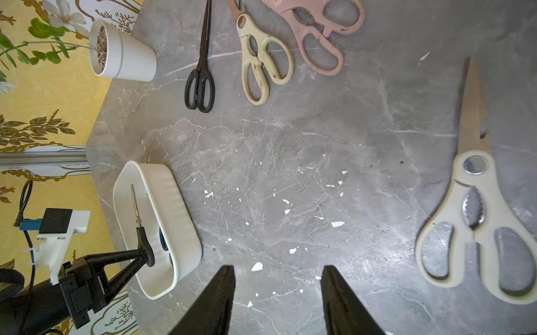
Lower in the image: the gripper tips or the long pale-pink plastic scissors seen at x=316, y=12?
the gripper tips
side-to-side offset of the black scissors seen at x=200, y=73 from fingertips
0.130 m left
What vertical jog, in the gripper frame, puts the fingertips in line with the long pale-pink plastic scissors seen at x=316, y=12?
0.144 m up
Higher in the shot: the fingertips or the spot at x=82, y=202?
the spot at x=82, y=202
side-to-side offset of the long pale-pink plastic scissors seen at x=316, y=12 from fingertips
0.050 m right
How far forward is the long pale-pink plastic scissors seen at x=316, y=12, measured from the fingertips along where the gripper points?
about 0.218 m
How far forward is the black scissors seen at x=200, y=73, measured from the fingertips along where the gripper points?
about 0.304 m
